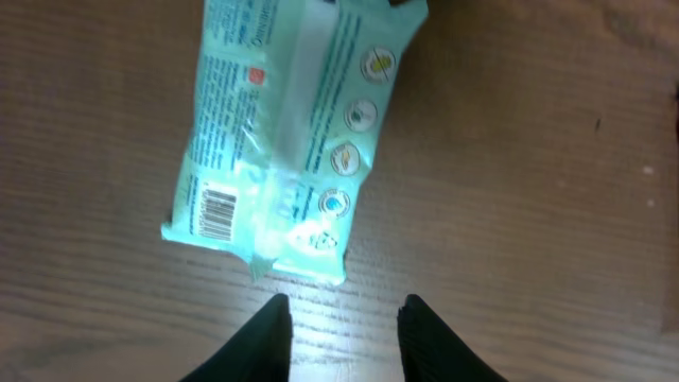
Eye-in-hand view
| range to the surface at (344, 189) (centimetres) | 14.2 |
| camera depth of the surface at (554, 55) (centimetres) | 15.4 |
| the surface at (257, 287) observed depth (centimetres) | 17.5 |
